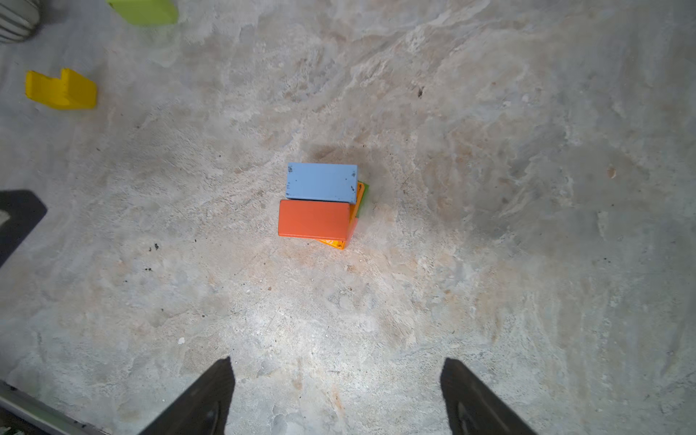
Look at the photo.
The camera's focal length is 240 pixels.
[request] How much should the end effector move right or left, up or down, and forward or back to get to the blue block at (x=321, y=182)? Reply in plain English.
[reply] To bring the fingertips to the blue block at (x=321, y=182), the gripper must move 10mm to the left, 31mm up and 141mm forward.
[request] So is the red-orange block at (x=314, y=218) left of the fingers, or right of them? Reply in plain English.
[reply] From the hand's current position, the red-orange block at (x=314, y=218) is to the left.
[request] Is the red-orange block at (x=314, y=218) beyond where the jaws end up after a 200mm advance along their pointing direction?
[reply] No.
